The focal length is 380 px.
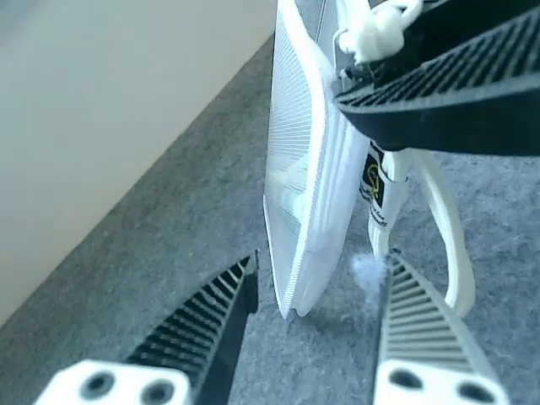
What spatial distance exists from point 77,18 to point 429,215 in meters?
0.389

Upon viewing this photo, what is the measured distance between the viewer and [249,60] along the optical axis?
1.708 ft

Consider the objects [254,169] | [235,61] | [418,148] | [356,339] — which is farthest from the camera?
[235,61]

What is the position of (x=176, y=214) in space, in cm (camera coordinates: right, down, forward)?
(-10.5, 1.5, 43.2)

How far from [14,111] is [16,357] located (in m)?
0.280

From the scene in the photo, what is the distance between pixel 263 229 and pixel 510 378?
8.42 inches

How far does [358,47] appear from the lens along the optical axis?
100 mm

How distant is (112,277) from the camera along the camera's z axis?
431mm

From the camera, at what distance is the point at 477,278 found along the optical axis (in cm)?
24.6

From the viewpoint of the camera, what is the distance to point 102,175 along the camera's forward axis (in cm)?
48.3

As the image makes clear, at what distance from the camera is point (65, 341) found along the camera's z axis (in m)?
0.414

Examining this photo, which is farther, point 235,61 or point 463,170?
point 235,61

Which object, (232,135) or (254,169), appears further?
(232,135)

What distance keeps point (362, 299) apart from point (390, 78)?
20.8 cm

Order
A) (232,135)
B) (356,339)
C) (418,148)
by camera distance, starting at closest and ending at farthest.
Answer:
(418,148)
(356,339)
(232,135)

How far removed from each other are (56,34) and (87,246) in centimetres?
24.9

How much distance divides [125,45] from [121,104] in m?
0.067

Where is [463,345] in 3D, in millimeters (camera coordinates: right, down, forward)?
(41, 31, 81)

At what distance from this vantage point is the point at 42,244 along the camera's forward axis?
480 millimetres

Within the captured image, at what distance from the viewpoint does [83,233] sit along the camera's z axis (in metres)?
0.501

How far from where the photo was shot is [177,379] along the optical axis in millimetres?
73

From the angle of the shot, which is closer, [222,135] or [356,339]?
[356,339]

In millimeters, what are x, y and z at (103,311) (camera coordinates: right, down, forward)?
(-177, 117, 407)
